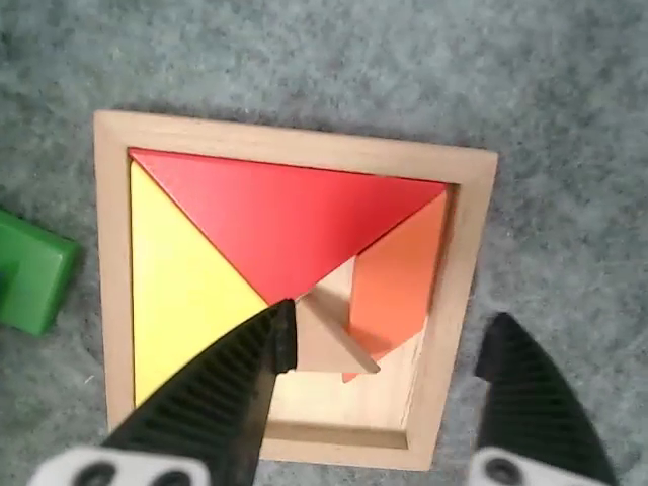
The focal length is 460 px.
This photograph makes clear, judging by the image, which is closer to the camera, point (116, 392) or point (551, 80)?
point (551, 80)

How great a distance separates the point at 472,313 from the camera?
17.0 cm

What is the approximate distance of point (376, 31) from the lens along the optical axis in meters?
0.147

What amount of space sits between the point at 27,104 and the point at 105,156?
0.125 feet

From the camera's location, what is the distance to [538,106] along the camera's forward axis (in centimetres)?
14.9

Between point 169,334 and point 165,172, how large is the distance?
58 mm

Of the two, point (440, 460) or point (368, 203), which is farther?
point (440, 460)

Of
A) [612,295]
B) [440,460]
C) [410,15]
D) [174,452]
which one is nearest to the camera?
[174,452]

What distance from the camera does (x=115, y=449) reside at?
77 millimetres

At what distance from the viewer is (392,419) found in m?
0.177

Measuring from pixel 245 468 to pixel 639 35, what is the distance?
16.5cm

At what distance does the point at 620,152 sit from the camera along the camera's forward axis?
15.2 cm

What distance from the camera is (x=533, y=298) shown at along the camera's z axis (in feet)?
0.550

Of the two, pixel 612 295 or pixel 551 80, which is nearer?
pixel 551 80

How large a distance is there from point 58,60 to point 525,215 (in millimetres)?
166

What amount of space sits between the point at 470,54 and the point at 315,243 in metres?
0.078

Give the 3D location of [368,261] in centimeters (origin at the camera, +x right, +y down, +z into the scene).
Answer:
(1.6, 0.8, 15.5)

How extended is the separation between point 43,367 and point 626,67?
22.6 centimetres

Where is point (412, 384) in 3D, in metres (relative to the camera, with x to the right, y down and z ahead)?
(0.035, 0.055, 0.173)

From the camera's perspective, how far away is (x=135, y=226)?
0.151 m

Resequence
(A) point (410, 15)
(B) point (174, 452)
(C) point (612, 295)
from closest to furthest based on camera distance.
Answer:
(B) point (174, 452), (A) point (410, 15), (C) point (612, 295)

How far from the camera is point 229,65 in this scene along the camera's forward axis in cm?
15.1

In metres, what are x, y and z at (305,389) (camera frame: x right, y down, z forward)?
(-0.006, 0.057, 0.174)
